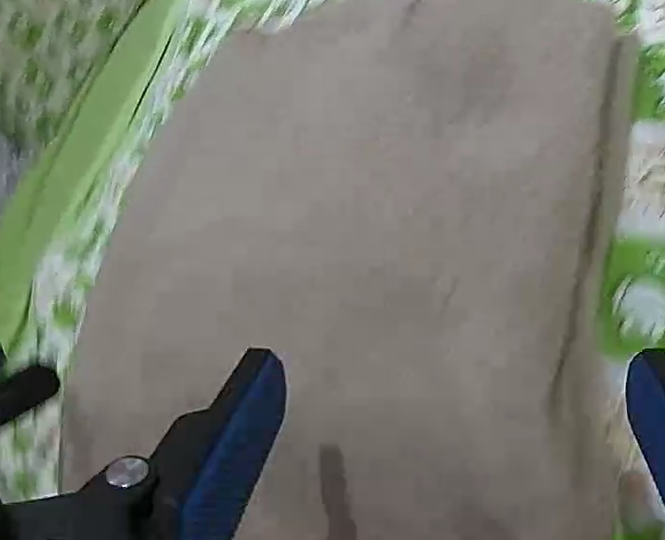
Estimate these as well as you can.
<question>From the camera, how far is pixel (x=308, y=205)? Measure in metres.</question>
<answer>0.20m.</answer>
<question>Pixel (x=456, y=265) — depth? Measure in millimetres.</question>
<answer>158mm.</answer>
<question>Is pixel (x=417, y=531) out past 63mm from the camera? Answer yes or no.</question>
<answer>Yes.</answer>
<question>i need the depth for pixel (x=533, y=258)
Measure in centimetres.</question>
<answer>15cm.</answer>
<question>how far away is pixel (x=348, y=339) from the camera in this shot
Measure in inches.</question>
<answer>7in.</answer>
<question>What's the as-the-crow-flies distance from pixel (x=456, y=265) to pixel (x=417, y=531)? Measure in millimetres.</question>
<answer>73mm.</answer>
